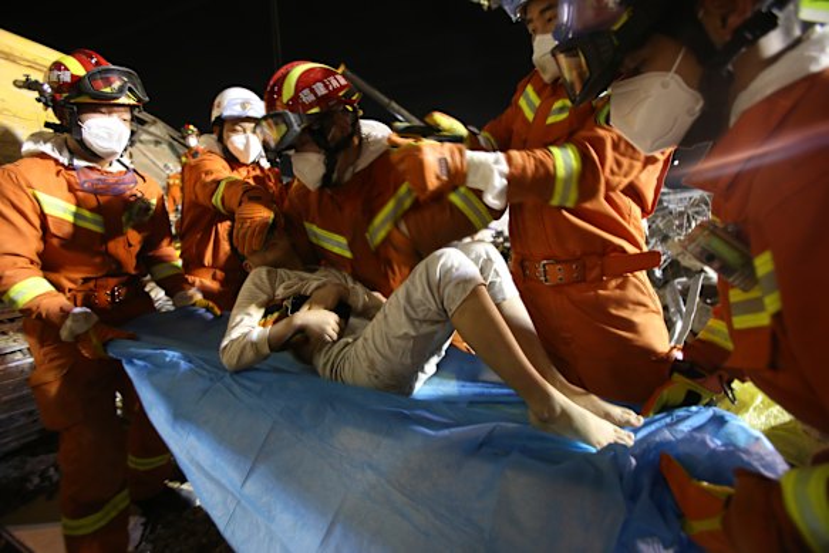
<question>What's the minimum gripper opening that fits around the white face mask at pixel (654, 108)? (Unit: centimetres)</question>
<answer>about 12 cm</answer>
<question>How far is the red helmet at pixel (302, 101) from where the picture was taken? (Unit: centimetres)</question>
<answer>about 136 cm</answer>
